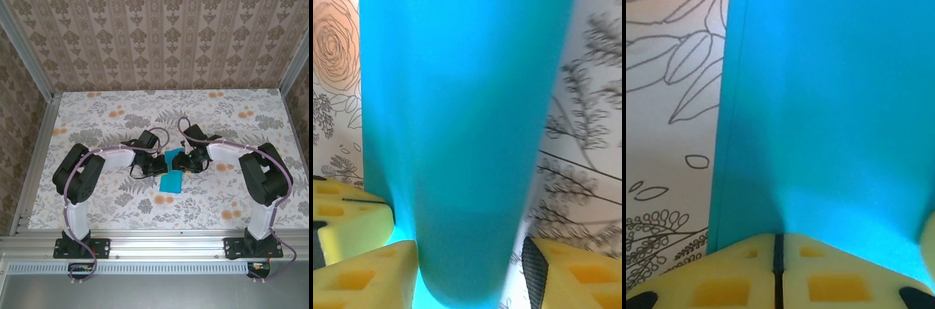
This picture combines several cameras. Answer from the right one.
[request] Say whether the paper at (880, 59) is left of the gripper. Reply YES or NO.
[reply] NO
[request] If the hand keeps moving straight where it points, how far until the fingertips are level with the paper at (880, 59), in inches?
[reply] 0.4
